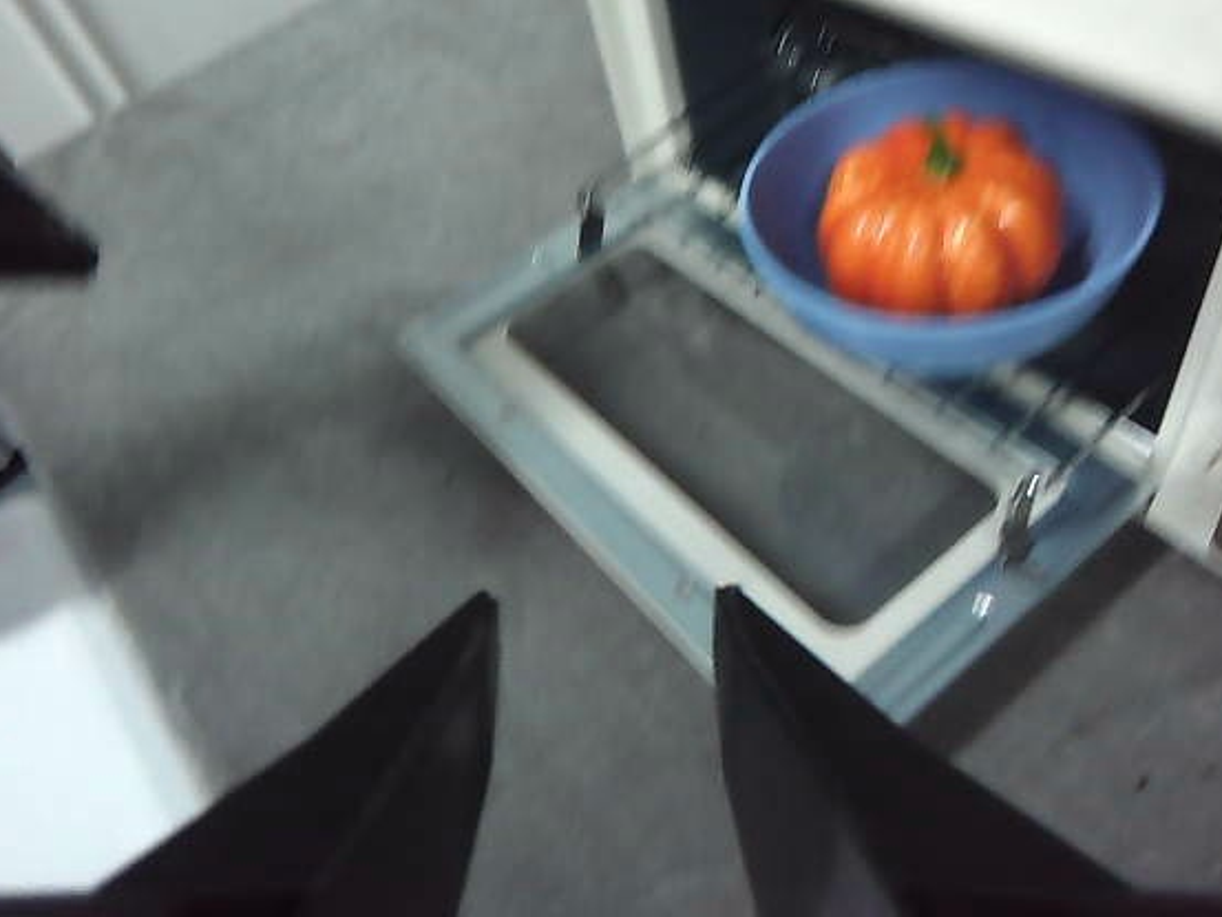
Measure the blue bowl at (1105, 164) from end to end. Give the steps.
True size ≈ 13.5 cm
Endpoints: (757, 154), (1124, 276)
Apparent size = √((1124 - 757)² + (276 - 154)²) = 387 px
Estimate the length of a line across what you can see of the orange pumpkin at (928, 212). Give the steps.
True size ≈ 7.6 cm
Endpoints: (823, 212), (1059, 212)
Apparent size = 1059 - 823 = 236 px
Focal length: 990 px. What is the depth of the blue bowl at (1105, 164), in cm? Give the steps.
Depth = focal length × true size / apparent size = 990 × 13.5 / 387 = 34.5 cm
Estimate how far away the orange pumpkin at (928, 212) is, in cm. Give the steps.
Depth = focal length × true size / apparent size = 990 × 7.6 / 236 = 31.9 cm
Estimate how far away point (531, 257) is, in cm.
50.8
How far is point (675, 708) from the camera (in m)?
0.38
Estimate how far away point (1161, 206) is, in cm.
30.5
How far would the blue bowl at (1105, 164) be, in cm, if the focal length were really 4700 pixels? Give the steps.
Depth = focal length × true size / apparent size = 4700 × 13.5 / 387 = 164.0 cm
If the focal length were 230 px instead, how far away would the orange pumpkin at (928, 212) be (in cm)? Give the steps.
Depth = focal length × true size / apparent size = 230 × 7.6 / 236 = 7.4 cm
